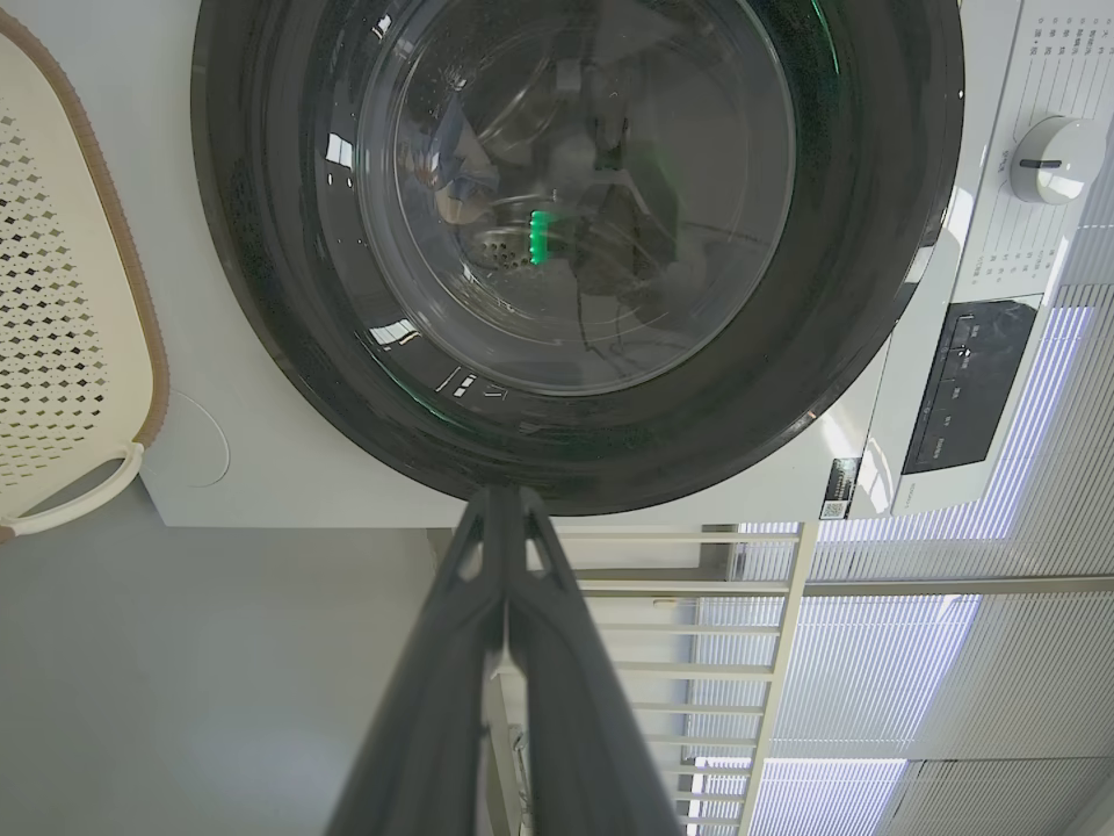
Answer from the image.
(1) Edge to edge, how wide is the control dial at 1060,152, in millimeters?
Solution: Probably around 49 millimeters.
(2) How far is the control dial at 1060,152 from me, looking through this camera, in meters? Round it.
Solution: Its depth is about 0.31 meters.
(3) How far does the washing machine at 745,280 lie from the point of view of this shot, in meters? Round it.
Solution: About 0.37 meters from the camera.
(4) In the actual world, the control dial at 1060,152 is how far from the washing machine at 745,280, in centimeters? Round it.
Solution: Straight line: 19 centimeters.
